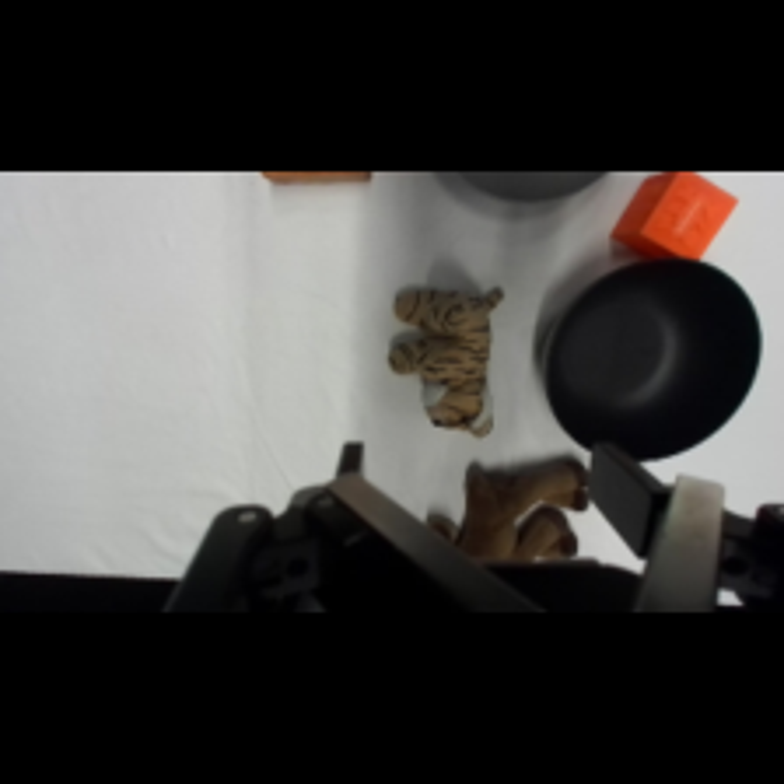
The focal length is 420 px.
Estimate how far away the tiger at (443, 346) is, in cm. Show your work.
Real size ≈ 12.5 cm
Edges: (437, 425), (448, 289)
Apparent size = √((448 - 437)² + (425 - 289)²) = 136 px
Depth = focal length · real size / apparent size = 420 · 12.5 / 136 = 38.6 cm
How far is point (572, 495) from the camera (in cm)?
44.7
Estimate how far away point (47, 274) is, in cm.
41.2
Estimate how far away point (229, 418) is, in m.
0.452
